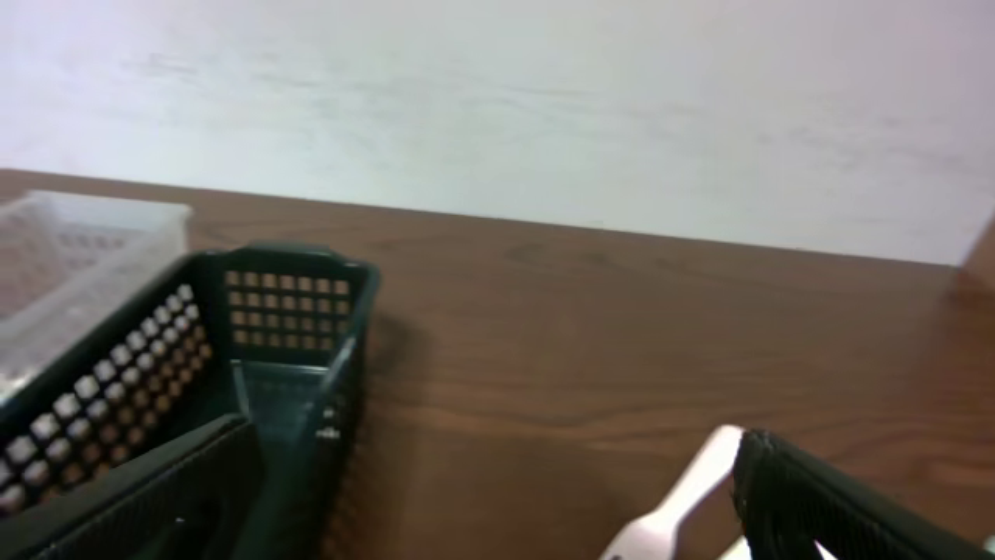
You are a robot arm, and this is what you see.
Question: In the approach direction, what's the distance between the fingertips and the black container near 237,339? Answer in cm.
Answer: 22.9 cm

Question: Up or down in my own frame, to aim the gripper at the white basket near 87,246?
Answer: Down

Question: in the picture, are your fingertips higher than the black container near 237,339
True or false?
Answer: False

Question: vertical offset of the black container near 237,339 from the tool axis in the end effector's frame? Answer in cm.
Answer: Down: 11.4 cm

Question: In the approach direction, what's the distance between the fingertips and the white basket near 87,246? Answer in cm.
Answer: 27.7 cm

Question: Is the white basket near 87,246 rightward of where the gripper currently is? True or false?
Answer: False

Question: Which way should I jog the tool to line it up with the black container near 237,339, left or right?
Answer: Left

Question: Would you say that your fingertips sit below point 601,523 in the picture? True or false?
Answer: False

